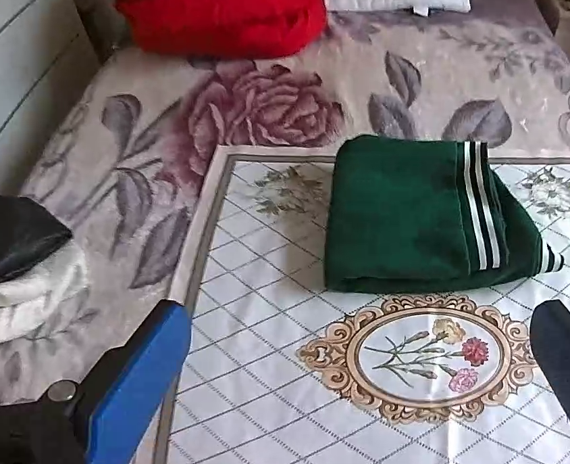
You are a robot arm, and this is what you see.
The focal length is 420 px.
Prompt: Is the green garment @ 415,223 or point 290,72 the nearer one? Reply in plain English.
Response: Weighing the green garment @ 415,223 against point 290,72 for camera distance, the nearer is the green garment @ 415,223.

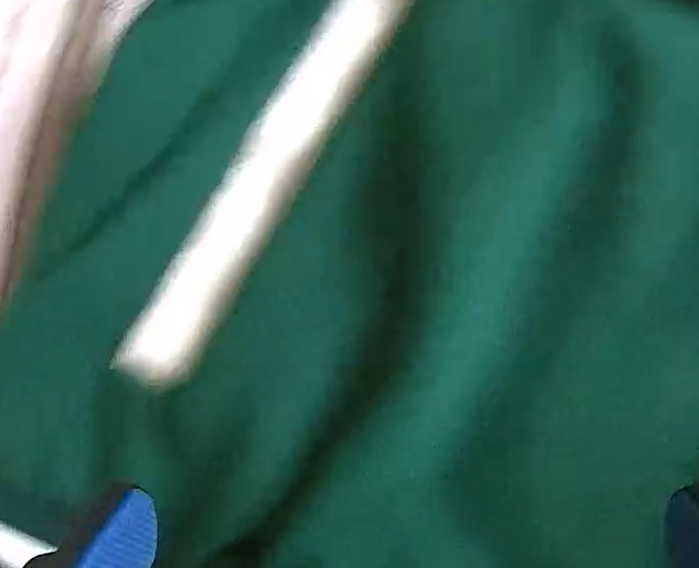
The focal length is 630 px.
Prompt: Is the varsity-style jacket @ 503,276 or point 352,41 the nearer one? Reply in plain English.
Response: Weighing the varsity-style jacket @ 503,276 against point 352,41 for camera distance, the nearer is the varsity-style jacket @ 503,276.

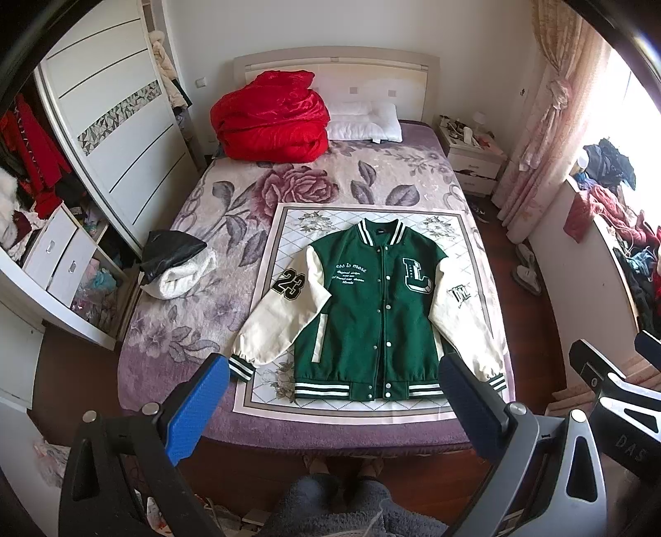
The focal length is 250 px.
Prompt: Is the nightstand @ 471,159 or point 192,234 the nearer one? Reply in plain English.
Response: Weighing the nightstand @ 471,159 against point 192,234 for camera distance, the nearer is point 192,234.

